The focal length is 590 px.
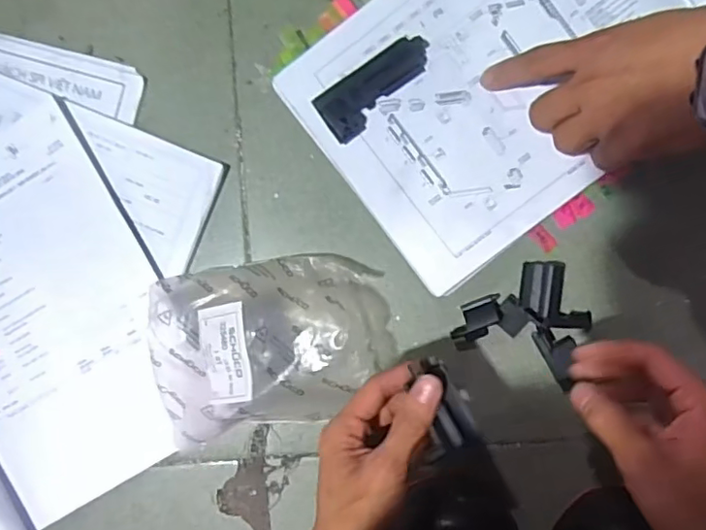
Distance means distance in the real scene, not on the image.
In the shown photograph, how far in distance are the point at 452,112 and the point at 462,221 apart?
82mm

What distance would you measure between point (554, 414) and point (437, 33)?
0.298m

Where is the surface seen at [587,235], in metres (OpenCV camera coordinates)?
(0.178, -0.022, 0.447)

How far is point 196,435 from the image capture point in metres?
0.424

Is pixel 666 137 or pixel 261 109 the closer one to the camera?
pixel 666 137

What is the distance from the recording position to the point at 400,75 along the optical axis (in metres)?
0.430

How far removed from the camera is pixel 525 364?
45.3 centimetres

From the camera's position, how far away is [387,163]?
437mm

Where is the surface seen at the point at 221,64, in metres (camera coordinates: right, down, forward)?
(-0.102, -0.155, 0.457)

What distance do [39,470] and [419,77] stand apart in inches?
16.62

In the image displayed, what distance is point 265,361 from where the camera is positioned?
40.0cm

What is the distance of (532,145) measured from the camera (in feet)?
1.417

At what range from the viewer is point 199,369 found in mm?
414

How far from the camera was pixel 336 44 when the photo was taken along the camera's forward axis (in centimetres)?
43.6

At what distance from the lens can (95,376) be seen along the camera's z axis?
0.463 metres

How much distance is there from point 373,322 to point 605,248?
0.185 metres

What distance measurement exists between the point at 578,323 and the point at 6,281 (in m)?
0.446

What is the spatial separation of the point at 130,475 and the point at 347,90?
1.116 ft

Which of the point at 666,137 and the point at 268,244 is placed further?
the point at 268,244

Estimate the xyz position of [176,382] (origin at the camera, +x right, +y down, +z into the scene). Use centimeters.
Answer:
(-12.8, 8.5, 42.5)
